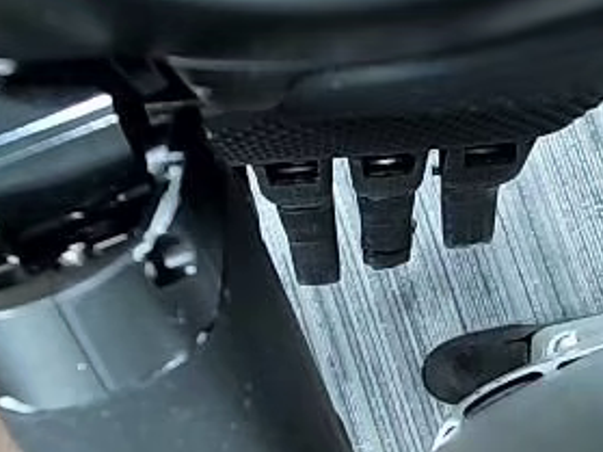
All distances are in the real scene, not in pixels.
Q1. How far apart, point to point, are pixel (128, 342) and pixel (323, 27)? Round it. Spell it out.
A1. Three centimetres

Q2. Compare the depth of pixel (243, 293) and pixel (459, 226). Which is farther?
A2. Pixel (459, 226)

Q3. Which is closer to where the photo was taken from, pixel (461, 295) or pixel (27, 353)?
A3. Pixel (27, 353)

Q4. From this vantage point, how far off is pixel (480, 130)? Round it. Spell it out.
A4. Seven centimetres

